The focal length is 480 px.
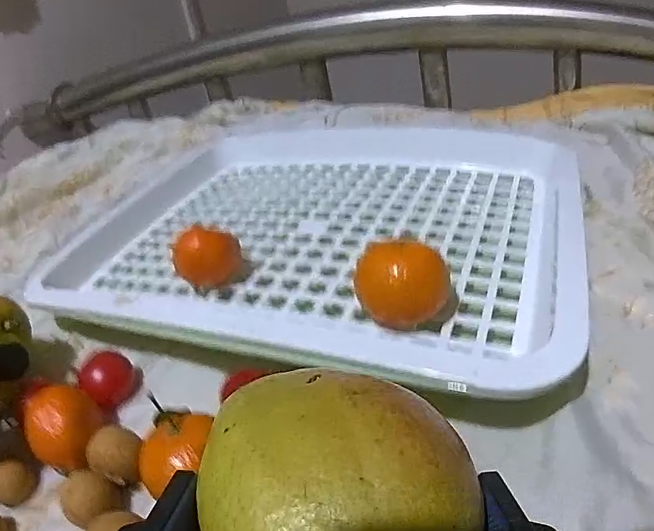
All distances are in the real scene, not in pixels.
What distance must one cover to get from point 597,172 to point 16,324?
1.269 feet

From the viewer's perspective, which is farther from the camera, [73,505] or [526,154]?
[526,154]

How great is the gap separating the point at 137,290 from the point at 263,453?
8.88 inches

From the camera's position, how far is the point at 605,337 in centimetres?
19.0

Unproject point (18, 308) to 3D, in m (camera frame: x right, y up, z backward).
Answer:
(-0.163, -0.015, -0.214)

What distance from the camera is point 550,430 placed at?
0.504 feet

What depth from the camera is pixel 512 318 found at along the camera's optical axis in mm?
206

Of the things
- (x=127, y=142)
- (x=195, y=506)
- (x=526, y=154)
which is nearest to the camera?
(x=195, y=506)

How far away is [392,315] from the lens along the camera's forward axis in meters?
0.195

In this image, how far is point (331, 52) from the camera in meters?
0.498

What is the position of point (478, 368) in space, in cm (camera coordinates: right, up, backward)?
(5.0, -3.3, -14.8)

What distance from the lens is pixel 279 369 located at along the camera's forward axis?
198 mm

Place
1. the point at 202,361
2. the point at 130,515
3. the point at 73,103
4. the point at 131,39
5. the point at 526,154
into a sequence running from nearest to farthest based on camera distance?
the point at 130,515
the point at 202,361
the point at 526,154
the point at 73,103
the point at 131,39

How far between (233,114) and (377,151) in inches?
9.82

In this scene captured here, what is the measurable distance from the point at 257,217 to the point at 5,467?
0.229m

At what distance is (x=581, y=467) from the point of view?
13.7 centimetres

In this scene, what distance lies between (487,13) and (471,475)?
1.520 ft

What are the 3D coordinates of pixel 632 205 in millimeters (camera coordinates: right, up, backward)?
(200, 49, -269)

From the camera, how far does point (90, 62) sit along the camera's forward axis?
830mm

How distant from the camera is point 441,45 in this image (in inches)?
17.78

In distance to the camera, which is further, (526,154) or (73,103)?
(73,103)

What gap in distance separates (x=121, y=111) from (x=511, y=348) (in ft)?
2.283
